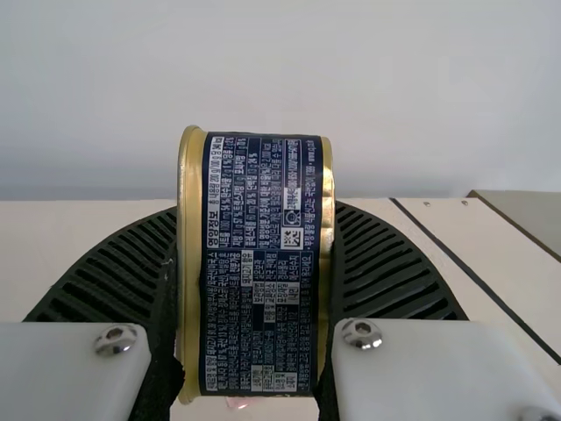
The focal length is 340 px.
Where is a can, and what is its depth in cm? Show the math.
Position in the image: (256, 241)
Edges: (254, 394), (256, 133)
Apparent size = sqrt((256 - 254)**2 + (394 - 133)**2) = 261 px
True size ~ 8.1 cm
Depth = focal length * true size / apparent size = 340 * 8.1 / 261 = 10.6 cm
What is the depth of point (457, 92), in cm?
55.9
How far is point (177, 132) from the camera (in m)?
0.404
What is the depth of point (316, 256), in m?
0.104
